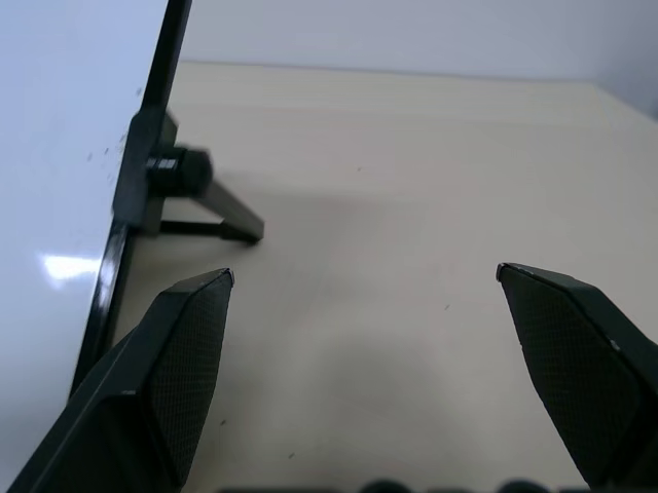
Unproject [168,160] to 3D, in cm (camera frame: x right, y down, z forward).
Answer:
(-4.6, -2.5, 11.9)

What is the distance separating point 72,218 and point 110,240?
0.014 meters

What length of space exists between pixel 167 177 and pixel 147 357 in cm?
7.0

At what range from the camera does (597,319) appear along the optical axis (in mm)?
69

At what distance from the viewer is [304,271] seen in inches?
8.11

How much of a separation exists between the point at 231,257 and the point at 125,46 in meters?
0.109

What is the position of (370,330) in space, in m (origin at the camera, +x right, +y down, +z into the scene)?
(0.020, 0.036, 0.176)

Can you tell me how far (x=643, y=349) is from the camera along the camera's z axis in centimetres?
6.4

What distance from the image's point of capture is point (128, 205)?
11.8 centimetres

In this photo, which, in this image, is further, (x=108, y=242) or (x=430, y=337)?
(x=430, y=337)

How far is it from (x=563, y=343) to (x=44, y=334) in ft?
0.411

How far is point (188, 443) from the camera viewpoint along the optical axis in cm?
7.3

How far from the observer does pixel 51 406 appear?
10.5 cm

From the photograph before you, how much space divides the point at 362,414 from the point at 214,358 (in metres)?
0.079

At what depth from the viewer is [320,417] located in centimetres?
14.4

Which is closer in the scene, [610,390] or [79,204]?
[610,390]

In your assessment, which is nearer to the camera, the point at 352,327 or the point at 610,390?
the point at 610,390

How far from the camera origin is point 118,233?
119 millimetres

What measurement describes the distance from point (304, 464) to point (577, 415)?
0.089 m

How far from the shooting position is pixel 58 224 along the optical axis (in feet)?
0.394

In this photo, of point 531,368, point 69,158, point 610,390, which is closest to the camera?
point 610,390

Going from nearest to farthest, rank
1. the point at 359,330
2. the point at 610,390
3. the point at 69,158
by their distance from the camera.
the point at 610,390 < the point at 69,158 < the point at 359,330

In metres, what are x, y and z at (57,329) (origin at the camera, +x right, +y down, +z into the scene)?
(-0.074, 0.023, 0.111)
